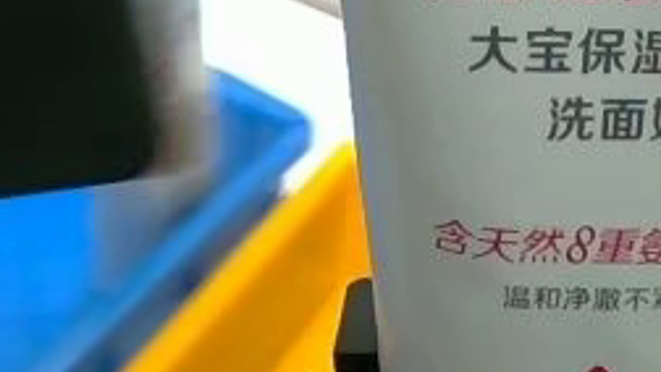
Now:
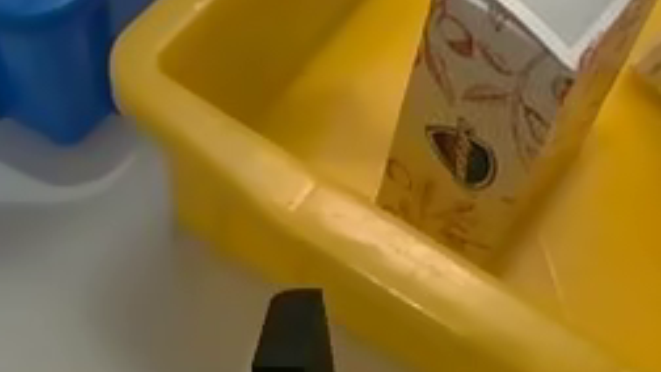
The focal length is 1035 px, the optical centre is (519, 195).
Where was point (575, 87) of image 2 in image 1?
out of view
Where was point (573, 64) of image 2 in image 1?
out of view
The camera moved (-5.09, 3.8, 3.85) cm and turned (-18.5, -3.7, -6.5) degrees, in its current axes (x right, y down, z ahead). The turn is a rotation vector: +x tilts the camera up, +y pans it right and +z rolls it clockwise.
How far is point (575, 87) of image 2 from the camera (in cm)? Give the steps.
Same point in image 1: out of view, so can't triangulate
Estimated depth: about 21.4 cm
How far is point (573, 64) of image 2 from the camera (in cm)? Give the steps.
Same point in image 1: out of view, so can't triangulate
Estimated depth: about 20.1 cm
